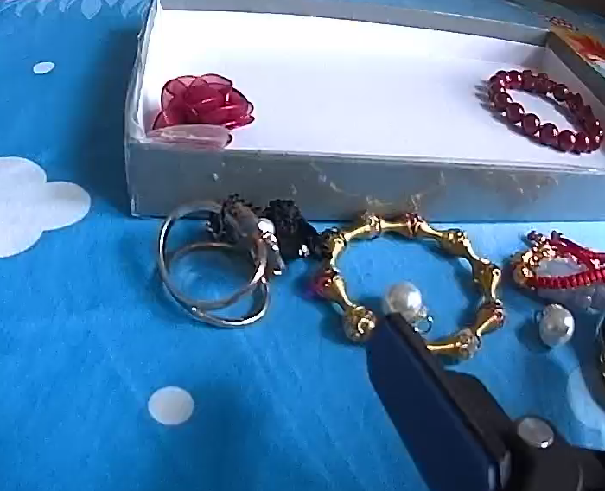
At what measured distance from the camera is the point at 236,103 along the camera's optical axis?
0.22 metres

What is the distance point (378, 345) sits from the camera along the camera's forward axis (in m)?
0.12

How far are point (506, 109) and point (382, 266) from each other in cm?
15.4

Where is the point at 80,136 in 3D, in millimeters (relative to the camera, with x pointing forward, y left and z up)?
(223, 100, 49)

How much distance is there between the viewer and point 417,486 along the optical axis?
139 millimetres

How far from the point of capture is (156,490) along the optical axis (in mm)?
124

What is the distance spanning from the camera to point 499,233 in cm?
22.3

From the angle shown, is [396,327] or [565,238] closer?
[396,327]

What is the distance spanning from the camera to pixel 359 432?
148mm

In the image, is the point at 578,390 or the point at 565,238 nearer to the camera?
the point at 578,390

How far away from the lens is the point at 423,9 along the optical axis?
1.435 ft

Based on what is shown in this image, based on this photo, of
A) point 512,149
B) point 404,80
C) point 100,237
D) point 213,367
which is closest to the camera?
point 213,367

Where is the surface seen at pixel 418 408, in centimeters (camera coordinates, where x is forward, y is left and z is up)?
(10.0, -2.4, -3.2)

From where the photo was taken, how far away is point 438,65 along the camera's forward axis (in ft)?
1.08

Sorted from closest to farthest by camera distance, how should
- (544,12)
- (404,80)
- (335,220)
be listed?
(335,220)
(404,80)
(544,12)

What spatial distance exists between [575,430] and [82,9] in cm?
38.3

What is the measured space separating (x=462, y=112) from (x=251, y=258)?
175 millimetres

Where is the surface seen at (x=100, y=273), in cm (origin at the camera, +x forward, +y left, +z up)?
(17.1, 6.7, -1.0)

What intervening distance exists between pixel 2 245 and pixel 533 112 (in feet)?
0.99

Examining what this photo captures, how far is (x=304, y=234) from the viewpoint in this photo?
184 millimetres

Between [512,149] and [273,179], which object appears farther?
[512,149]

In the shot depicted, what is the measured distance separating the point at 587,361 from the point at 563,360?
0.01m

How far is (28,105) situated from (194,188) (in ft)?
0.39
